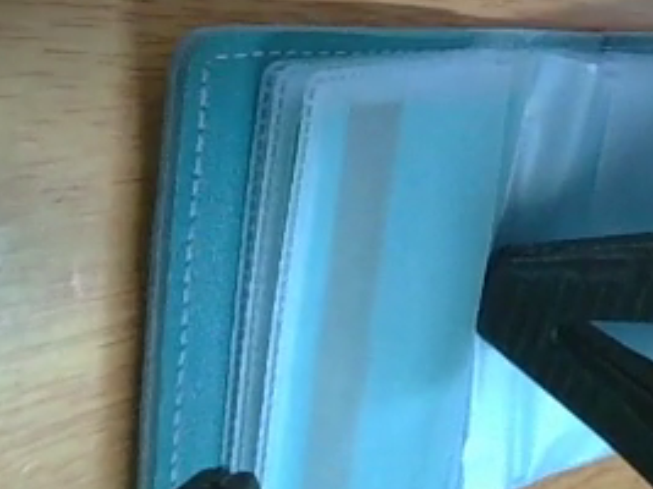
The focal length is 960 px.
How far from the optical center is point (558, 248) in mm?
174

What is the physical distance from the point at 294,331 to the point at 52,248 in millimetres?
36

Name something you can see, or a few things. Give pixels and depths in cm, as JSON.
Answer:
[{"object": "card holder", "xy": [211, 267], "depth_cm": 12.8}]

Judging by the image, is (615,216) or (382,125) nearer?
(382,125)

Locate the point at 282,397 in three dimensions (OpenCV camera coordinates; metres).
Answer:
(-0.006, 0.022, 0.142)

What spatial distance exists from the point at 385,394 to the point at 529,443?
52 mm

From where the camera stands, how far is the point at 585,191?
0.179 m

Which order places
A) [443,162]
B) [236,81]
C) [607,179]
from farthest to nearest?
[607,179], [443,162], [236,81]

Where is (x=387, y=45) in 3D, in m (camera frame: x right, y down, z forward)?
(0.009, -0.029, 0.140)

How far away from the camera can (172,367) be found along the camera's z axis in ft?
0.434

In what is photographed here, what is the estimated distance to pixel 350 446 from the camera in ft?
0.518

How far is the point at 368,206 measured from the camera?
0.141 metres

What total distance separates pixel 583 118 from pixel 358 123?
0.190 feet

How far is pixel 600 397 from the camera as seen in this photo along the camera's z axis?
0.551ft

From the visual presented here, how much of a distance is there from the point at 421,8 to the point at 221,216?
5.0 centimetres

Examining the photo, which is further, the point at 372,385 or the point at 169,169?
the point at 372,385

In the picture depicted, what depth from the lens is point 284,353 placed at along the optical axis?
140 mm

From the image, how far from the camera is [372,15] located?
0.470 feet
